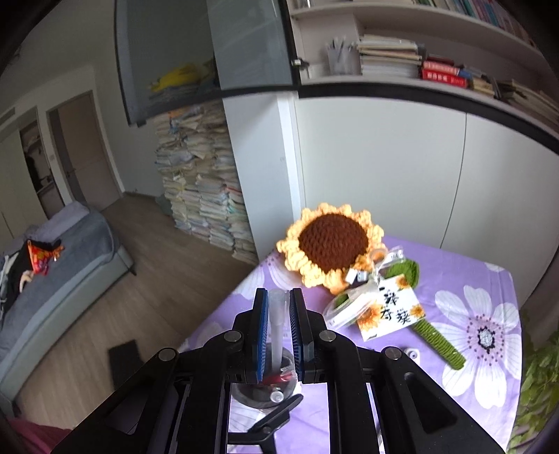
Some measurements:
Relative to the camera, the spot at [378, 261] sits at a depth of 33 centimeters.
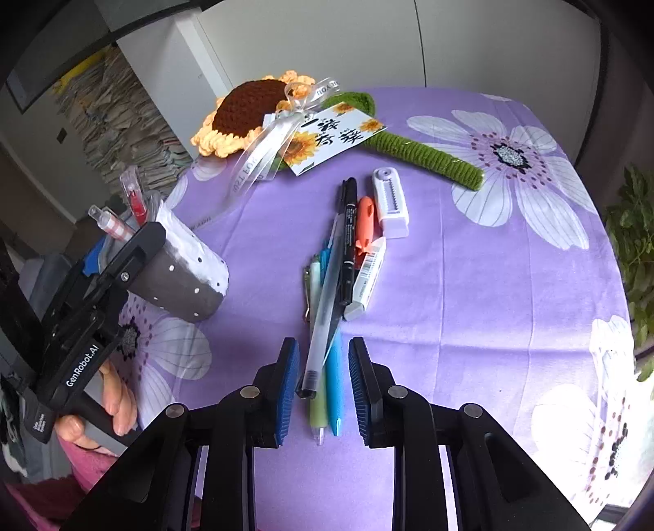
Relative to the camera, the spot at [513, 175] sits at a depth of 19 centimeters.
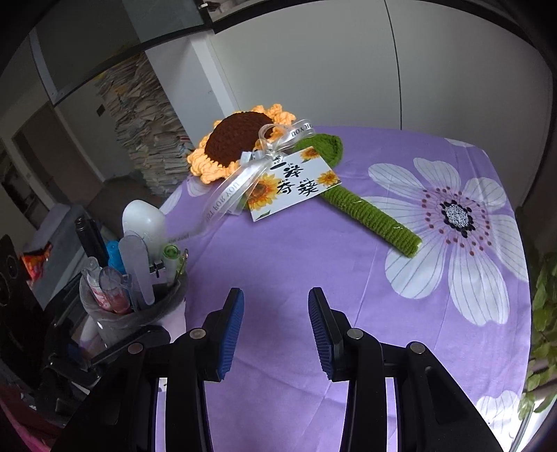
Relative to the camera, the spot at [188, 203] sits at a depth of 35 centimeters.
